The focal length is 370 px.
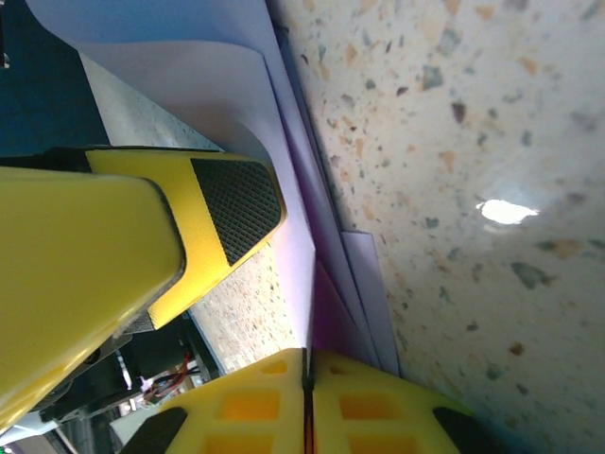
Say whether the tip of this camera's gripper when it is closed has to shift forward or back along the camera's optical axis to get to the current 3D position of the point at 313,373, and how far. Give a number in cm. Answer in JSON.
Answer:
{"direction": "back", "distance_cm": 1.9}

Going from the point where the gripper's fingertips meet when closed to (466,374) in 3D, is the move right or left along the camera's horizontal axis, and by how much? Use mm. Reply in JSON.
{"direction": "right", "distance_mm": 25}

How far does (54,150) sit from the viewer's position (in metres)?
0.106

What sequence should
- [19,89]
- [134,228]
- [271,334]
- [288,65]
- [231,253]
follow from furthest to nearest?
1. [19,89]
2. [271,334]
3. [231,253]
4. [288,65]
5. [134,228]

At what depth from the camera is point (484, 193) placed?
0.045 m

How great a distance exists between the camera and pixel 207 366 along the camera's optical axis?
36.6 cm

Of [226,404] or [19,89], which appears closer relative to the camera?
[226,404]

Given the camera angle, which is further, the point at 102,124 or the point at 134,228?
the point at 102,124

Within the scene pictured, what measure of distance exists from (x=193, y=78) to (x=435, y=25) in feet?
0.209

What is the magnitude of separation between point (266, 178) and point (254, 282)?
67mm

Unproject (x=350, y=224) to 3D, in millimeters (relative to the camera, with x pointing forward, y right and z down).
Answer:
(73, 9, -1)

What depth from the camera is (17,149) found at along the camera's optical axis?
1.773 feet

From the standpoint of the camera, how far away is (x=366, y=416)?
6.9 centimetres

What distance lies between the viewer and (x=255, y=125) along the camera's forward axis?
8.3 cm

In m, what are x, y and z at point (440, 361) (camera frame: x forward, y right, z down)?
(0.064, 0.024, 0.023)

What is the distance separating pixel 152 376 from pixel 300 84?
0.426 meters

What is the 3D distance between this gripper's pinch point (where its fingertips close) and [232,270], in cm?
3.2

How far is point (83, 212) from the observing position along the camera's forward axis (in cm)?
4.8

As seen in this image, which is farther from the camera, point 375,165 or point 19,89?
point 19,89

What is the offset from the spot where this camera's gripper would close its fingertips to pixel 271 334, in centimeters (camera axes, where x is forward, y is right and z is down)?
(5.7, -1.4, 0.7)

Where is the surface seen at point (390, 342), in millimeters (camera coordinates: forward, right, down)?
(74, 17, 23)

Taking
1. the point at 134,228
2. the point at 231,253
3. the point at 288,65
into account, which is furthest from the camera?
the point at 231,253

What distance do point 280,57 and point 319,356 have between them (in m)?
0.063

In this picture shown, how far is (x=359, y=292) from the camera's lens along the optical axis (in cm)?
7.6

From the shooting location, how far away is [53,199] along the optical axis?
4.7 centimetres
